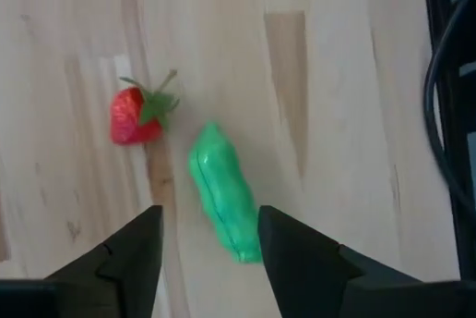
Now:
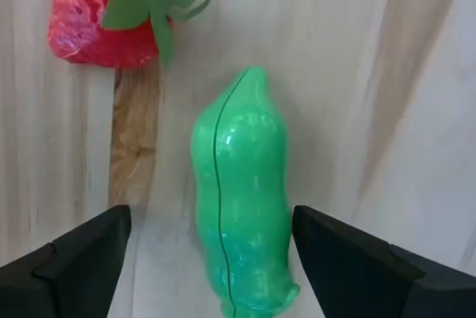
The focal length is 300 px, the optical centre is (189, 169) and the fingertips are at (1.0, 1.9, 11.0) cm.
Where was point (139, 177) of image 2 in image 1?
[167, 195]
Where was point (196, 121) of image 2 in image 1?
[188, 158]
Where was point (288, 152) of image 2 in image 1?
[239, 155]
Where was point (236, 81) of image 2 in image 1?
[202, 131]
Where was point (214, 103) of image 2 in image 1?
[194, 145]
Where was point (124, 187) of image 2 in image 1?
[160, 202]
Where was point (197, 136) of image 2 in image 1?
[191, 165]
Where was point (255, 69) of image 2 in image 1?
[210, 122]
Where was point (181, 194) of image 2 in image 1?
[192, 199]
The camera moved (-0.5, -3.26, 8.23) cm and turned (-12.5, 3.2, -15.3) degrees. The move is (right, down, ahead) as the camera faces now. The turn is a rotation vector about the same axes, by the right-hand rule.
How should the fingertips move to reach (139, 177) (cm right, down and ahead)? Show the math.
In image 1: (167, 195)
Lens distortion: small
With the camera's turn undone = (167, 195) rotated by (12.5, -3.2, 15.3) degrees = (153, 121)
Parallax in y = 121 - 177 = -56 px
Pixels from centre = 121 - 169 = -48 px
Depth = (focal length * move down - pixels from centre * move ahead) / parallax = (300 * (-3.26) - (-48) * 8.23) / (-56) = (-978 - (-395.04)) / (-56) = -582.96 / (-56) = 10.4 cm
Right of the camera = (x - centre x) * depth / focal length = (139 - 189) * 10.4 / 300 = -1.7 cm
Down from the camera = (y - centre y) * depth / focal length = (177 - 169) * 10.4 / 300 = 0.3 cm
From the fingertips = (right, down, depth) - fingertips = (-1.7, 0.3, 10.4) - (1.0, 1.9, 11.0) = (-2.7, -1.6, -0.6) cm
If I closed now, would that point be between the fingertips? maybe
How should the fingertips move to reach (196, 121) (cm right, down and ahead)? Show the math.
In image 1: (188, 158)
Lens distortion: small
With the camera's turn undone = (188, 158) rotated by (12.5, -3.2, 15.3) degrees = (183, 89)
Parallax in y = 89 - 121 = -32 px
Pixels from centre = 89 - 169 = -80 px
Depth = (focal length * move down - pixels from centre * move ahead) / parallax = (300 * (-3.26) - (-80) * 8.23) / (-32) = (-978 - (-658.4)) / (-32) = -319.6 / (-32) = 10.0 cm
Right of the camera = (x - centre x) * depth / focal length = (196 - 189) * 10.0 / 300 = 0.2 cm
Down from the camera = (y - centre y) * depth / focal length = (121 - 169) * 10.0 / 300 = -1.6 cm
From the fingertips = (right, down, depth) - fingertips = (0.2, -1.6, 10.0) - (1.0, 1.9, 11.0) = (-0.8, -3.5, -1.0) cm
If I closed now, would that point be between the fingertips? no
